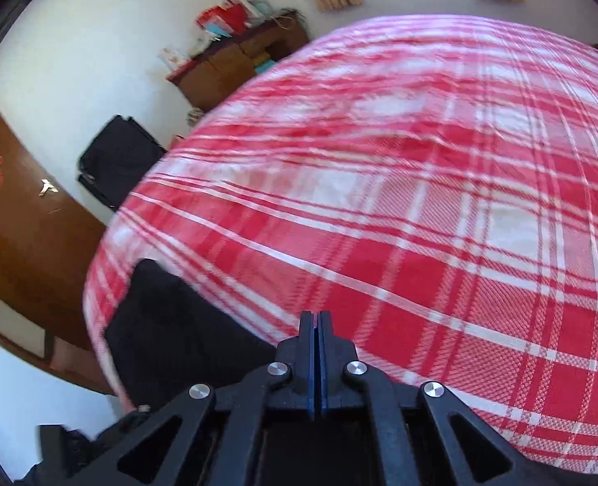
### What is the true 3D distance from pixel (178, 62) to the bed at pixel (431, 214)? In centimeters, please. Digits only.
212.0

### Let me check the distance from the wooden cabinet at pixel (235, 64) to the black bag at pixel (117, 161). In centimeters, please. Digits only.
107.1

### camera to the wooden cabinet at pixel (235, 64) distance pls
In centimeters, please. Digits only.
141.9

